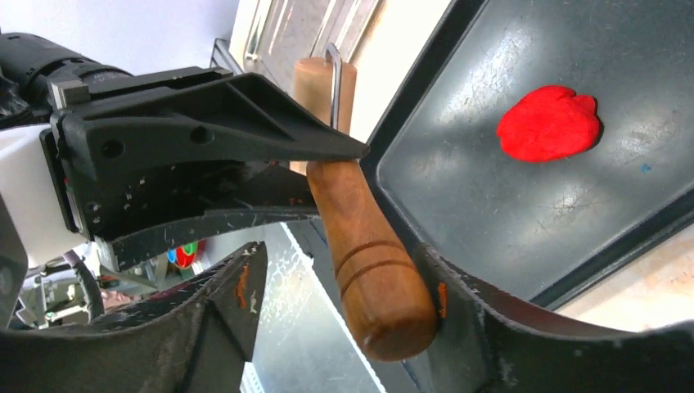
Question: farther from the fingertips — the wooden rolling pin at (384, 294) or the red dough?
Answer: the red dough

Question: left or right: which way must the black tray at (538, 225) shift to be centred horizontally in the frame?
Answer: left

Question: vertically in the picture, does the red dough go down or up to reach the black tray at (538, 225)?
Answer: down

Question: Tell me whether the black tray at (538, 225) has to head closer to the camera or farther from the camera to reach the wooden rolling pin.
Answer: closer

